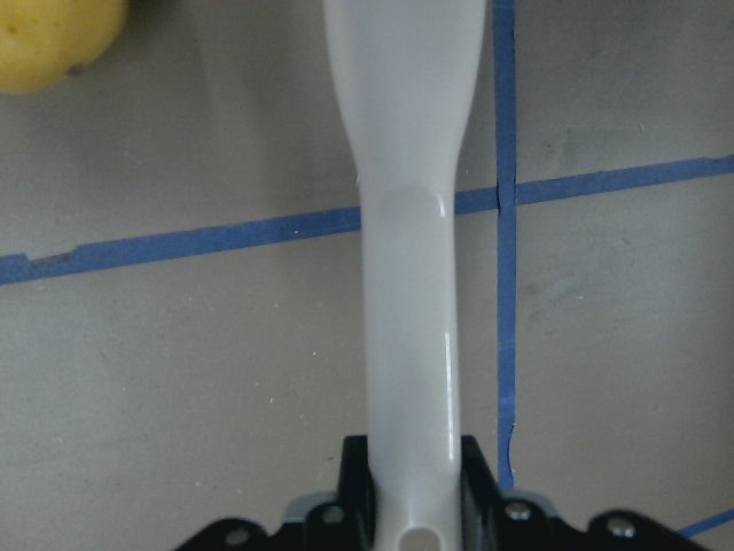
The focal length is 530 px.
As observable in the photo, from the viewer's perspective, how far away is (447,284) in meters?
0.134

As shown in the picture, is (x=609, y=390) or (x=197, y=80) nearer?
(x=197, y=80)

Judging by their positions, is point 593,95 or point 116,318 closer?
point 116,318

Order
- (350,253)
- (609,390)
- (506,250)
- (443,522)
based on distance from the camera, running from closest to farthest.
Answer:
(443,522)
(350,253)
(506,250)
(609,390)

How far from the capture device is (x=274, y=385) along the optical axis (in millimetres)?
226

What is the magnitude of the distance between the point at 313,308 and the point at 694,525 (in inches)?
12.14

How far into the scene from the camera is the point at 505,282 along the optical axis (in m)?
0.249

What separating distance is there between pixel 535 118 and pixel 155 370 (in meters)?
0.189

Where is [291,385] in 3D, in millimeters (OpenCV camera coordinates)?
(-33, 46, 229)

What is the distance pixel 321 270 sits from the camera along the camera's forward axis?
0.219 meters

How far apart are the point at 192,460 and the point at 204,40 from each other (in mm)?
164

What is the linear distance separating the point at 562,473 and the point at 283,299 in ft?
0.626

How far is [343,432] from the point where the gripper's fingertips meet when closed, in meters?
0.087

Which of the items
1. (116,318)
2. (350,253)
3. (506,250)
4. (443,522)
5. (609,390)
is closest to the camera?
(443,522)

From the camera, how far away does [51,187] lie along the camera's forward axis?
18.0 cm

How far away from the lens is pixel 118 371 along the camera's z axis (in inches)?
8.02

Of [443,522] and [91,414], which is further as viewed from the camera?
[91,414]

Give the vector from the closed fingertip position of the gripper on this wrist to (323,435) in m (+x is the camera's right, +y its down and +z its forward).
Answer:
(-0.032, 0.014, 0.080)

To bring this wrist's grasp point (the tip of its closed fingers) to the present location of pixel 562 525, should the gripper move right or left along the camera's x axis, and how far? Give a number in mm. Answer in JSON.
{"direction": "right", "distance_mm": 29}

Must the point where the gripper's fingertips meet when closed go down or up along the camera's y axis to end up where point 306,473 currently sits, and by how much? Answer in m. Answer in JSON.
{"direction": "down", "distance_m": 0.032}

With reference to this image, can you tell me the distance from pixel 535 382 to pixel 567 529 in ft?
0.544

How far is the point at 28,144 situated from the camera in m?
0.175

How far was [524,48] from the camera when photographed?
0.724 feet

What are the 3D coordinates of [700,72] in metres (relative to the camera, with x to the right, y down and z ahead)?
(0.158, -0.097, 0.252)

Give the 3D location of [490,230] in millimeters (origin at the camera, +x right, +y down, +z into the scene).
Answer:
(55, -21, 239)

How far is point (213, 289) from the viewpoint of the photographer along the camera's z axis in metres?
0.207

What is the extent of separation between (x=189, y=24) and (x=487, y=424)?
0.219 metres
